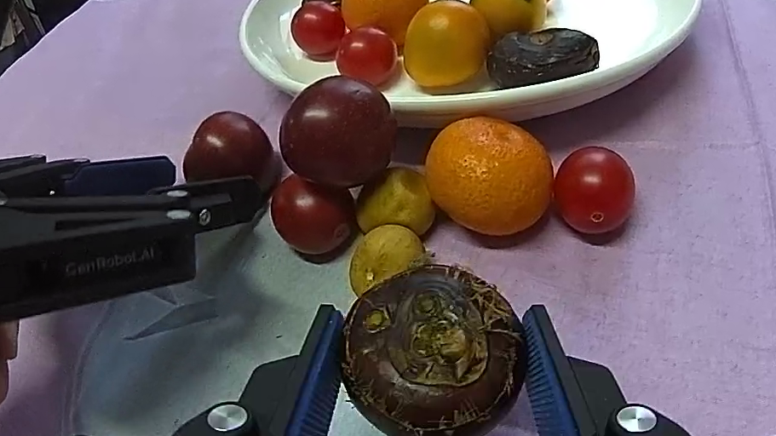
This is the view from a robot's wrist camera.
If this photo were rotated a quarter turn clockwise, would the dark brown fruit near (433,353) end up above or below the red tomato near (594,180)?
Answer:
above
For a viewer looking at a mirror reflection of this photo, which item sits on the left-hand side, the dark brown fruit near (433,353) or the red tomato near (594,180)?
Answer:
the red tomato
